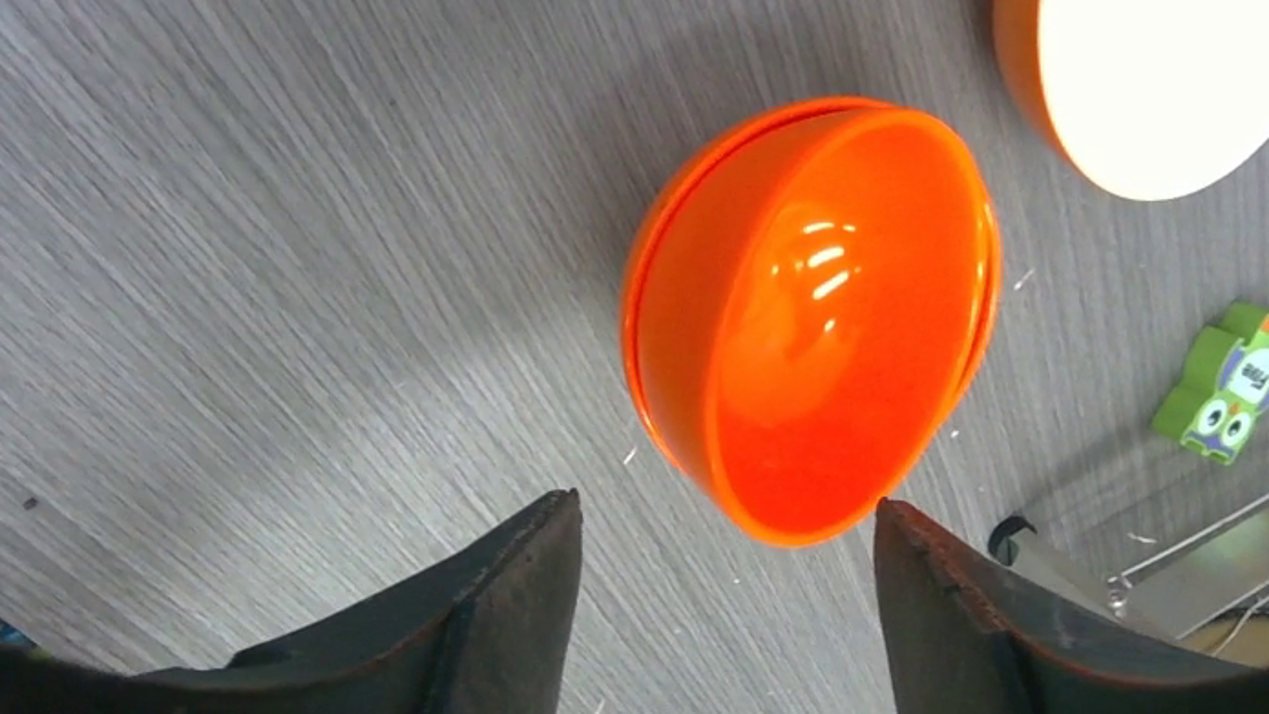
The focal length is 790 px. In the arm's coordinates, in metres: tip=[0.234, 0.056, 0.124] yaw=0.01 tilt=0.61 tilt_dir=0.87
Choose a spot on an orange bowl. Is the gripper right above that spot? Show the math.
Orange bowl: at (809, 307)
Spot straight below the gripper: (576, 335)
Gap right in the image ≈ 0.058 m
Gap up in the image ≈ 0.013 m
Image right, in the arm's axes = (cos(yaw), sin(yaw)) = (cos(0.01), sin(0.01)) = (1.000, 0.010)
Image up, in the arm's axes = (-sin(yaw), cos(yaw)) = (-0.010, 1.000)
Move = gap right × image right + gap up × image up = 0.058 × (1.000, 0.010) + 0.013 × (-0.010, 1.000) = (0.058, 0.014) m
Goal = tip + move = (0.234, 0.056) + (0.058, 0.014) = (0.292, 0.070) m
Length of the move = √(0.058² + 0.014²) = 0.060 m
Lined up (within 0.02 m)? 0.060 ≥ 0.02, so no
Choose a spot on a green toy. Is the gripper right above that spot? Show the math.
Green toy: at (1235, 380)
Spot straight below the gripper: (576, 335)
Gap right in the image ≈ 0.292 m
Gap up in the image ≈ -0.053 m
Image right, in the arm's axes = (cos(yaw), sin(yaw)) = (cos(0.01), sin(0.01)) = (1.000, 0.010)
Image up, in the arm's axes = (-sin(yaw), cos(yaw)) = (-0.010, 1.000)
Move = gap right × image right + gap up × image up = 0.292 × (1.000, 0.010) + (-0.053) × (-0.010, 1.000) = (0.293, -0.050) m
Goal = tip + move = (0.234, 0.056) + (0.293, -0.050) = (0.527, 0.006) m
Length of the move = √(0.293² + (-0.050)²) = 0.297 m
Lined up (within 0.02 m)? 0.297 ≥ 0.02, so no
